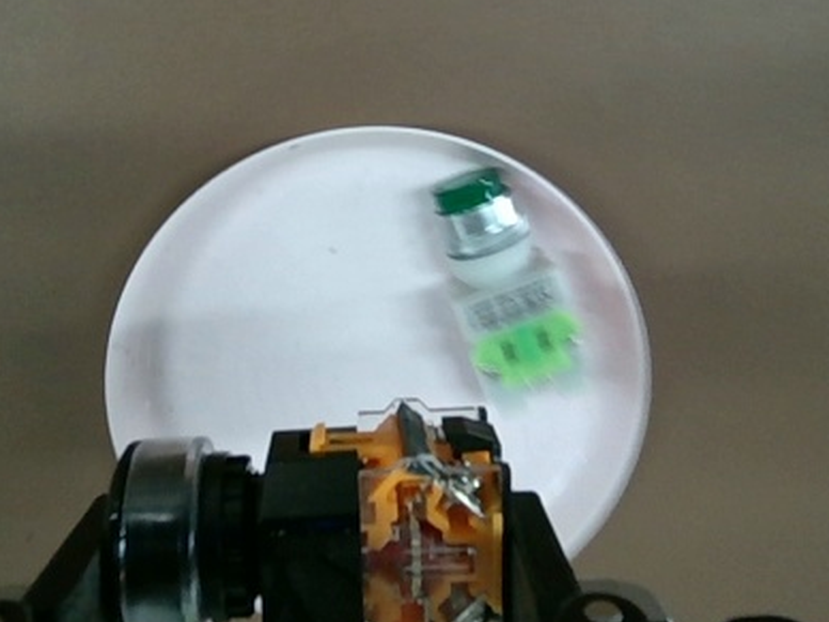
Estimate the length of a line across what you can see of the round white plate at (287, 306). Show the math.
True size ≈ 17.6 cm
Edges: (138, 259), (649, 376)
Size in the image = sqrt((649 - 138)^2 + (376 - 259)^2) = 524 px
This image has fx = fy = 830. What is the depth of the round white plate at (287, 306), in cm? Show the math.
Depth = focal length * true size / size in the image = 830 * 17.6 / 524 = 27.9 cm
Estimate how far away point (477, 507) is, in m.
0.137
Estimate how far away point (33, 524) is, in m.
0.308
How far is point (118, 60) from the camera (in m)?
0.274
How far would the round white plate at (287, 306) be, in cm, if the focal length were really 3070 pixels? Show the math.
Depth = focal length * true size / size in the image = 3070 * 17.6 / 524 = 103.1 cm
